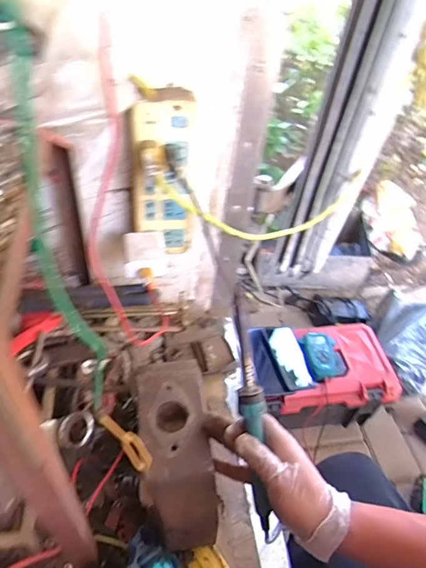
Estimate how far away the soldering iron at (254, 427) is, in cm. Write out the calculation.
Opposite edges: (234, 292), (270, 514)
True size parallel to the image plane ≈ 22.3 cm
Size in pixels = sqrt((270 - 234)^2 + (514 - 292)^2) = 225 px
Focal length ≈ 430 px
Distance = focal length * true size / size in pixels = 430 * 22.3 / 225 = 42.6 cm
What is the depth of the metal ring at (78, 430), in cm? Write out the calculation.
Opposite edges: (76, 411), (76, 449)
True size parallel to the image plane ≈ 4.5 cm
Size in pixels = 449 - 411 = 38 px
Distance = focal length * true size / size in pixels = 430 * 4.5 / 38 = 50.9 cm
